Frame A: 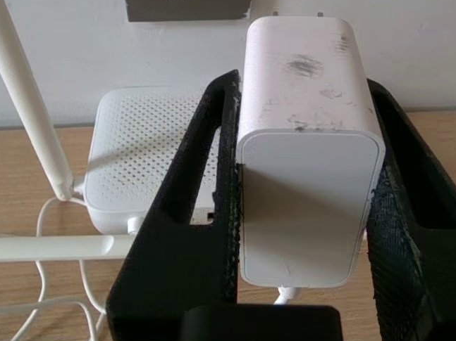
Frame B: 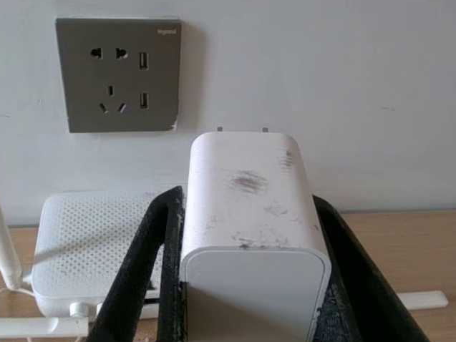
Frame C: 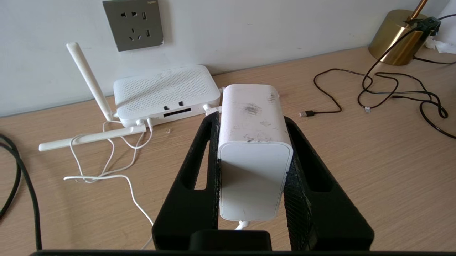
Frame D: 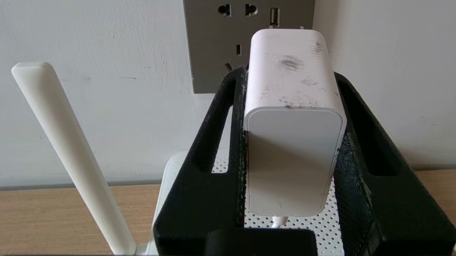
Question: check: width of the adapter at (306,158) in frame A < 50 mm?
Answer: yep

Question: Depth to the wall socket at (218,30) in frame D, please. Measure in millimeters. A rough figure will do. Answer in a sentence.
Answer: The estimated depth of the wall socket at (218,30) in frame D from the camera is 211 mm.

